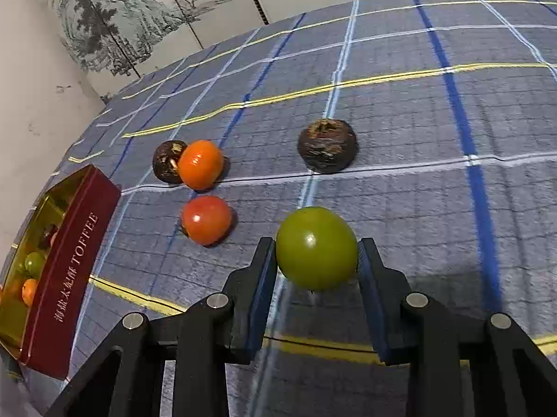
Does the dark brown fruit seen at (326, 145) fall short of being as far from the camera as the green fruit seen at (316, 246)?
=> no
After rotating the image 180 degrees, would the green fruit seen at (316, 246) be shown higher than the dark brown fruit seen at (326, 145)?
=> yes
